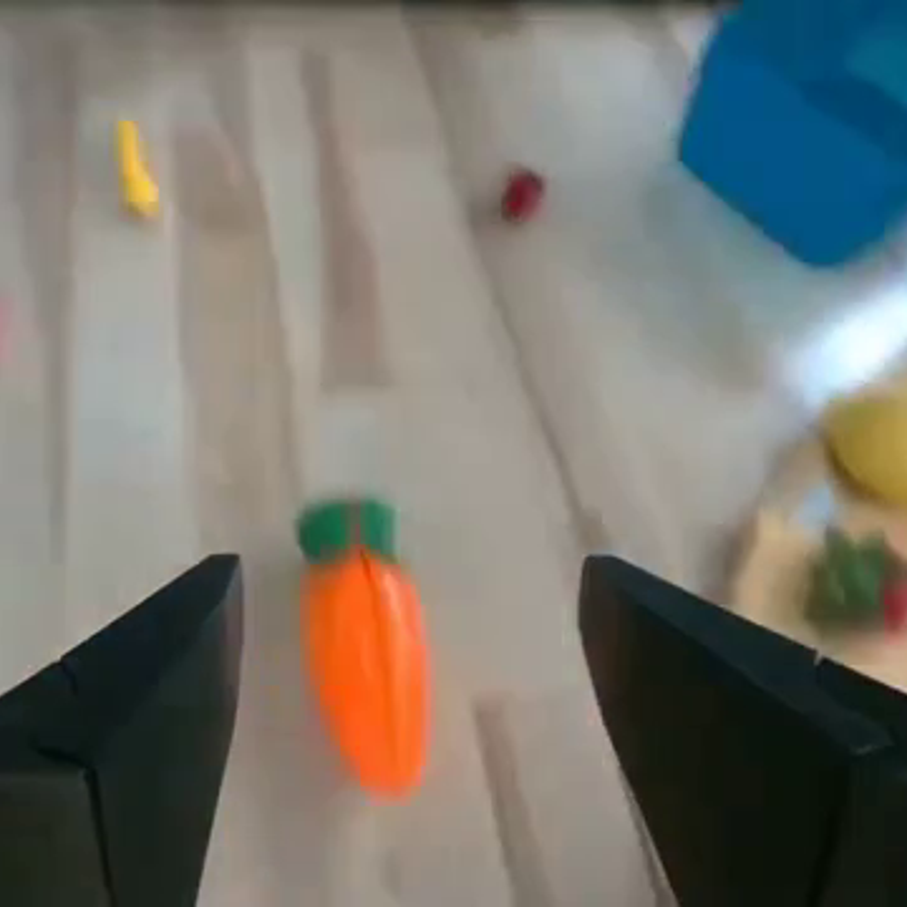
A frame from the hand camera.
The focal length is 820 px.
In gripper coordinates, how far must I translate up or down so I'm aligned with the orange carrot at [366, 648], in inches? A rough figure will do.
3 in down
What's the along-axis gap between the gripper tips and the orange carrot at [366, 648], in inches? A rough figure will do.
4 in
